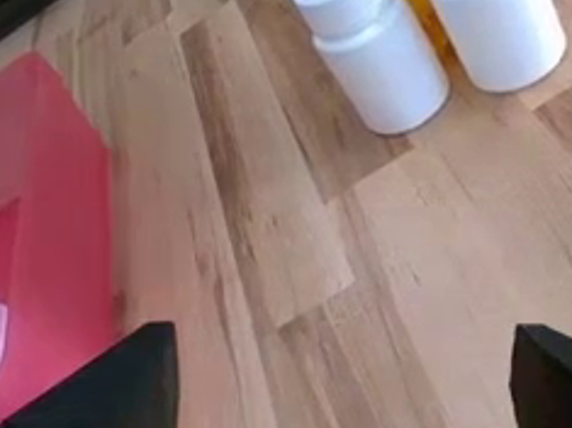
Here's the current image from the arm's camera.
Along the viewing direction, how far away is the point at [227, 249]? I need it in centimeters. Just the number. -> 34.4
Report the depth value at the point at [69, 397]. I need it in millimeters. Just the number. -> 82
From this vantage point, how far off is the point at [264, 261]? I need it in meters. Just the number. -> 0.325
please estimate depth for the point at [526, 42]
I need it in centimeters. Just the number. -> 30.1
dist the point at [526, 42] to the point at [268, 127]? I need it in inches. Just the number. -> 5.4
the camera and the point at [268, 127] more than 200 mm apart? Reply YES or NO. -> YES
